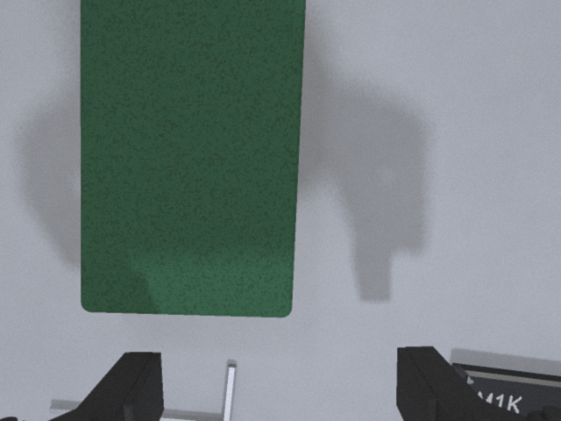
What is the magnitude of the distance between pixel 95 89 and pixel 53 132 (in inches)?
1.45

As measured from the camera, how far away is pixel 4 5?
160 mm

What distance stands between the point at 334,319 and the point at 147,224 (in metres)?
0.077

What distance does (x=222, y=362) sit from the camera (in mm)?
176

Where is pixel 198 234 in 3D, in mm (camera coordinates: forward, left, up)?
(145, 25, -7)

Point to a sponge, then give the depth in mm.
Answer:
[189, 155], 142 mm

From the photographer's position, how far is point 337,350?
0.581 feet

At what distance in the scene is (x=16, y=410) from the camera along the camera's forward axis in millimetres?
175

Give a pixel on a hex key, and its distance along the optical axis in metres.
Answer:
(185, 417), 0.175 metres

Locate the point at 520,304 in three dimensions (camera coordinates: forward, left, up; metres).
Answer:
(0.178, -0.090, -0.035)

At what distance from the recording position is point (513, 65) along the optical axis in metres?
0.169

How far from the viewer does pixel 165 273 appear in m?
0.146

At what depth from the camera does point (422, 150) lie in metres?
0.171

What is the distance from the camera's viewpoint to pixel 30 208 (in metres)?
0.167

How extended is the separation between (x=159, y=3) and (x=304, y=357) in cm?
12.9

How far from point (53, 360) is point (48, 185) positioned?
6.4 cm
